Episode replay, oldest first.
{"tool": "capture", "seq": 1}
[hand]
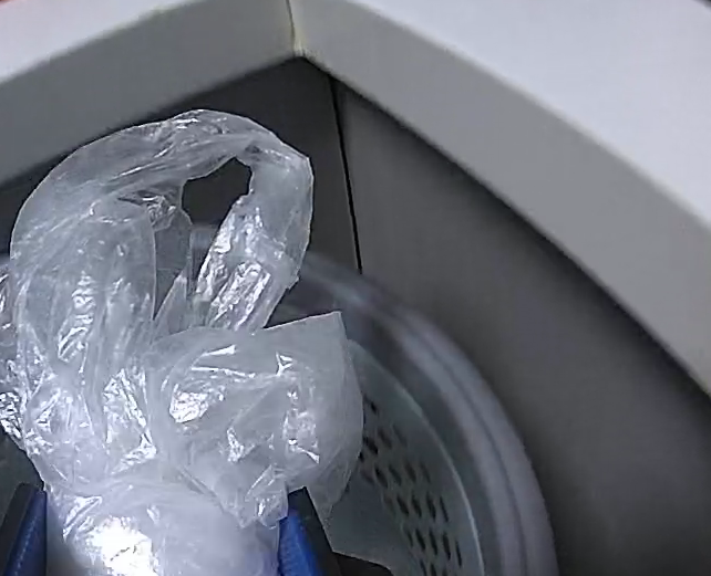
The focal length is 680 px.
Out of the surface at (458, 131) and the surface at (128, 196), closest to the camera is the surface at (128, 196).
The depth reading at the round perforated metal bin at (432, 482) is 20.1 centimetres.
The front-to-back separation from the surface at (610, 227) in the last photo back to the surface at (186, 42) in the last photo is 7.5 centimetres.
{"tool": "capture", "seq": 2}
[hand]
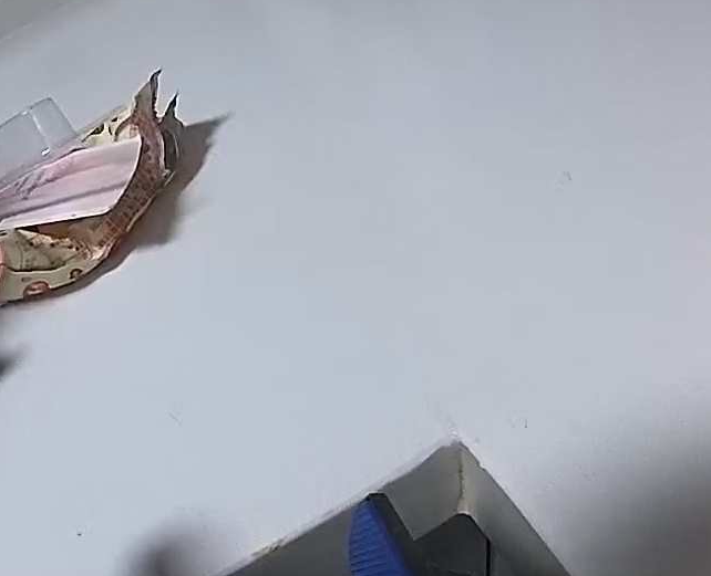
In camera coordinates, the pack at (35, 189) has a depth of 22.0 centimetres.
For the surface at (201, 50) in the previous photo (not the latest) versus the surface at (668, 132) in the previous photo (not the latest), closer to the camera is the surface at (668, 132) in the previous photo (not the latest).
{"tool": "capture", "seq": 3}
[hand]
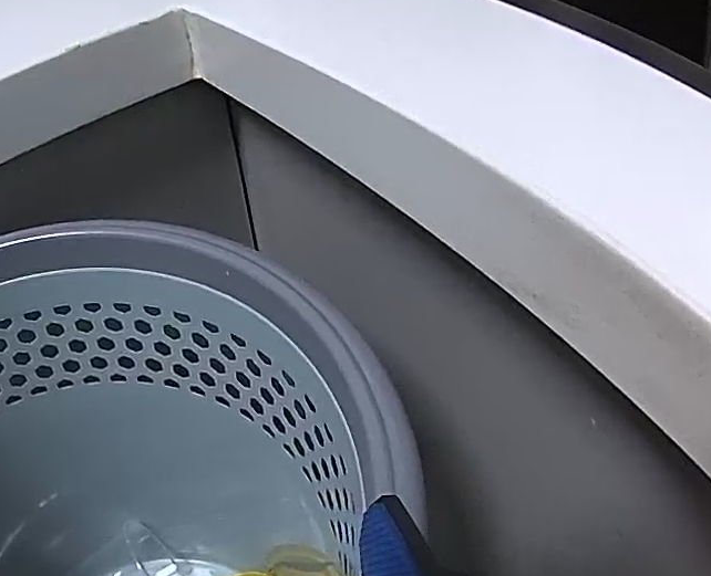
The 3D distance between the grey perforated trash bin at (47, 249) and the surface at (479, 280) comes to 17.5 centimetres.
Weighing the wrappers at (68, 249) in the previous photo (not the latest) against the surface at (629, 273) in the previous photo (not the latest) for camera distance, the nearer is the surface at (629, 273) in the previous photo (not the latest).
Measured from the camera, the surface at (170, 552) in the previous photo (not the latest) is 14.5 centimetres away.
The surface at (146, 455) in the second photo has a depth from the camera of 16.7 centimetres.
